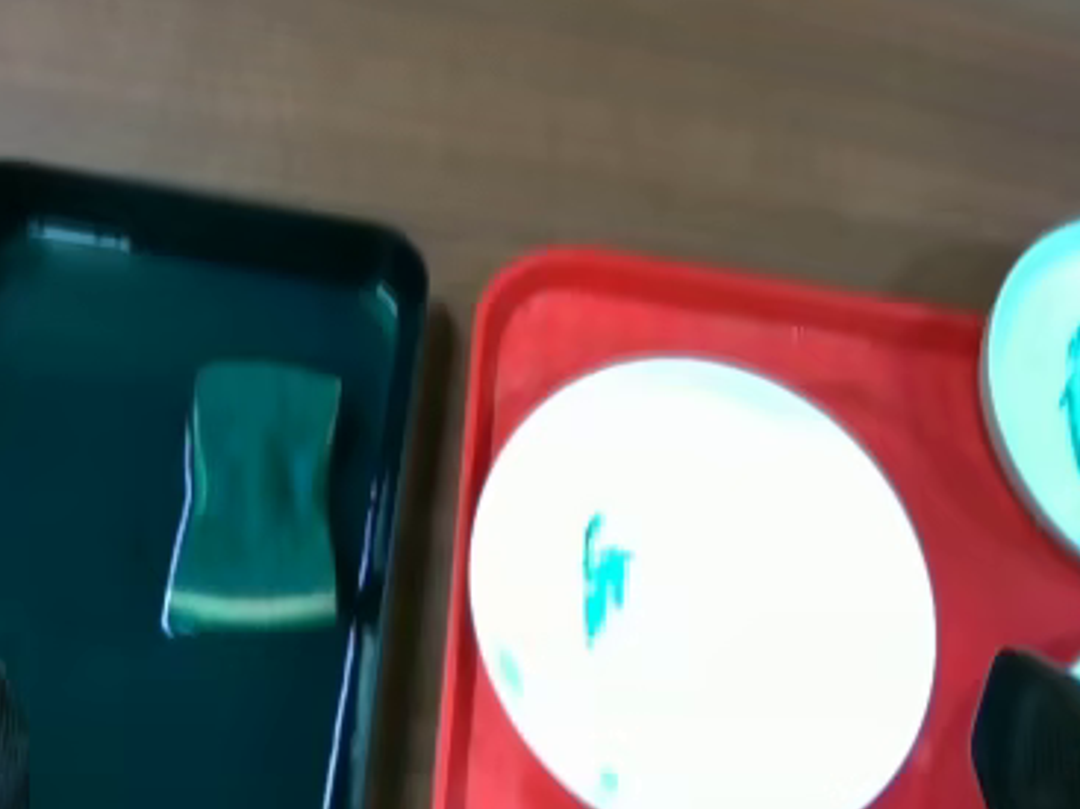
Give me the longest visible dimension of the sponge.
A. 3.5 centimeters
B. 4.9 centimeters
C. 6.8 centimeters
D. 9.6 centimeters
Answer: D
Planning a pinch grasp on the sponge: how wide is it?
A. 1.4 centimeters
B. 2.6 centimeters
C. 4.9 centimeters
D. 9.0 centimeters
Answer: C
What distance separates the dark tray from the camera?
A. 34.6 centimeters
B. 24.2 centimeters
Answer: A
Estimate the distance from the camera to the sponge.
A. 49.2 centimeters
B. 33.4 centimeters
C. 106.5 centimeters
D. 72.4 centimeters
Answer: B
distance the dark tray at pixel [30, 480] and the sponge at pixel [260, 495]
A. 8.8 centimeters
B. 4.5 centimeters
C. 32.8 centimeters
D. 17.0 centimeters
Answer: A
